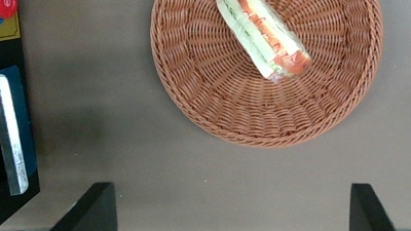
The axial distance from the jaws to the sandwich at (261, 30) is 0.30 m.
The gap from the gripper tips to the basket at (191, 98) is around 0.39 m.
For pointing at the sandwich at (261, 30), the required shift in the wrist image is up.
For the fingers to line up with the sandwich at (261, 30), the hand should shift 0.01 m right.
